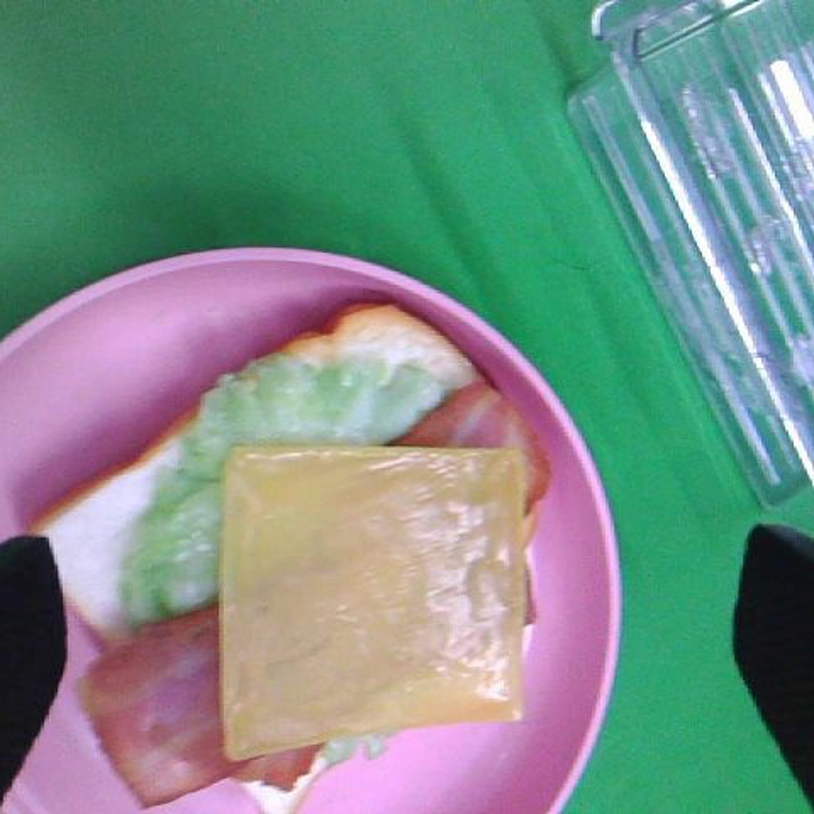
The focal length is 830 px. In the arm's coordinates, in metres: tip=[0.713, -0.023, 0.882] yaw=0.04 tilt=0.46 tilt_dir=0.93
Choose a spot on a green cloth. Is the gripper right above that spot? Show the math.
Green cloth: pixel (55, 144)
Going straight down, the gripper lands at: (266, 476)
Error right in the image: about -0.057 m
Error up in the image: about 0.094 m
Image right, in the arm's axes = (cos(yaw), sin(yaw)) = (cos(0.04), sin(0.04)) = (0.999, 0.040)
Image up, in the arm's axes = (-sin(yaw), cos(yaw)) = (-0.040, 0.999)
Move = error right * image right + error up * image up = -0.057 * (0.999, 0.040) + 0.094 * (-0.040, 0.999) = (-0.061, 0.092) m
Target = tip + move = (0.713, -0.023) + (-0.061, 0.092) = (0.652, 0.069) m
Length of the move = sqrt((-0.061)^2 + 0.092^2) = 0.110 m
Lined up (within 0.02 m)? 0.110 >= 0.02, so no
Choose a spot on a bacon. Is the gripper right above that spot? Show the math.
Bacon: pixel (150, 694)
Going straight down, the gripper lands at: (266, 476)
Error right in the image: about -0.030 m
Error up in the image: about -0.057 m
Image right, in the arm's axes = (cos(yaw), sin(yaw)) = (cos(0.04), sin(0.04)) = (0.999, 0.040)
Image up, in the arm's axes = (-sin(yaw), cos(yaw)) = (-0.040, 0.999)
Move = error right * image right + error up * image up = -0.030 * (0.999, 0.040) + (-0.057) * (-0.040, 0.999) = (-0.028, -0.058) m
Target = tip + move = (0.713, -0.023) + (-0.028, -0.058) = (0.685, -0.081) m
Length of the move = sqrt((-0.028)^2 + (-0.058)^2) = 0.064 m
Lined up (within 0.02 m)? 0.064 >= 0.02, so no
